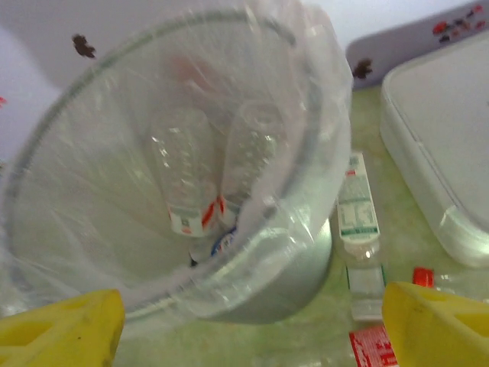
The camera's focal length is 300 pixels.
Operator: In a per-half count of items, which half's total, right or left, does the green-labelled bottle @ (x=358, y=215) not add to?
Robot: Left.
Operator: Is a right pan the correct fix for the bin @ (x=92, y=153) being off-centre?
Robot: No.
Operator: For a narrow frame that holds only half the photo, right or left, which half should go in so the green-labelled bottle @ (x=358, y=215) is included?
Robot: Right.
